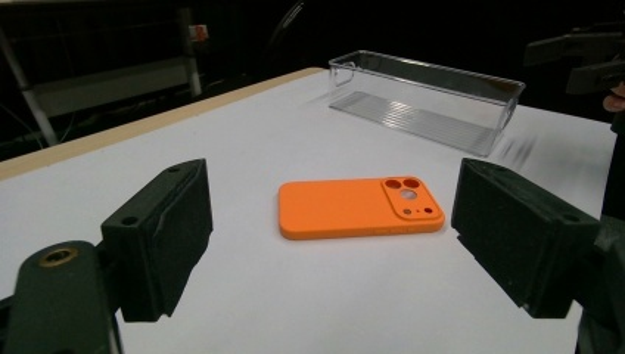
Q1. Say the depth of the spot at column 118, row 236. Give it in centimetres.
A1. 6.5 cm.

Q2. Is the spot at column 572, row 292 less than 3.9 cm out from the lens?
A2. No.

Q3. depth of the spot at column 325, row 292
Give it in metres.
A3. 0.240 m.

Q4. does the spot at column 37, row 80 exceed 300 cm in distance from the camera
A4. No.

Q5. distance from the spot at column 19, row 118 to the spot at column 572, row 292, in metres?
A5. 2.023 m.

